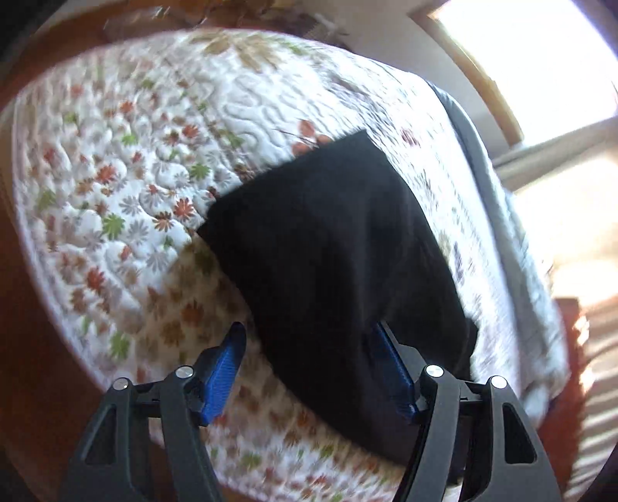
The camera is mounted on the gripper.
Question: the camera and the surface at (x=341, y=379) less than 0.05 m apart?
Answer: No.

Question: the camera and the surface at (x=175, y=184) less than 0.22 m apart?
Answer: Yes.

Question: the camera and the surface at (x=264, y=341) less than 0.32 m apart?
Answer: Yes.

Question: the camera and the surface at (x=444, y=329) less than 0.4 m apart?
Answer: Yes.

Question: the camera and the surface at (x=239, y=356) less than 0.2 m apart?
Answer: Yes.

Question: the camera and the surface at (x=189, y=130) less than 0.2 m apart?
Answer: Yes.

